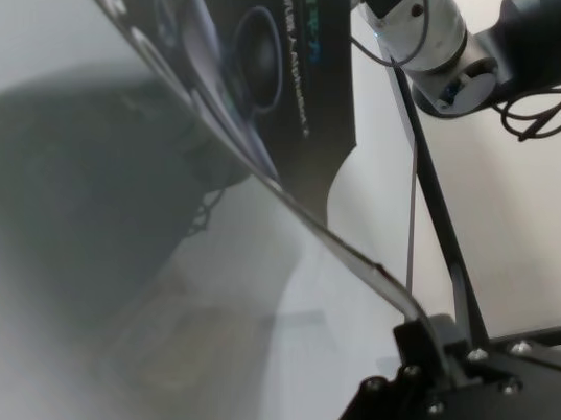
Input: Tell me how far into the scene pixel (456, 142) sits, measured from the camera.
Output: From the viewpoint of this photo, pixel (456, 142) is 150.7 centimeters away.
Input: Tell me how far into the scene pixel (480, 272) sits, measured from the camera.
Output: From the viewpoint of this photo, pixel (480, 272) is 163.0 centimeters away.
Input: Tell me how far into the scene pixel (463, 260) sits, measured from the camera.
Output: From the viewpoint of this photo, pixel (463, 260) is 157.5 centimeters away.
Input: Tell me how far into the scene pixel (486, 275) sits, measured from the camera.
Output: From the viewpoint of this photo, pixel (486, 275) is 163.2 centimeters away.
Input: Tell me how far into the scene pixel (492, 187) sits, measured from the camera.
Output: From the viewpoint of this photo, pixel (492, 187) is 154.0 centimeters away.
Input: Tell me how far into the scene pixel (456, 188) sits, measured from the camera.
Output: From the viewpoint of this photo, pixel (456, 188) is 154.6 centimeters away.
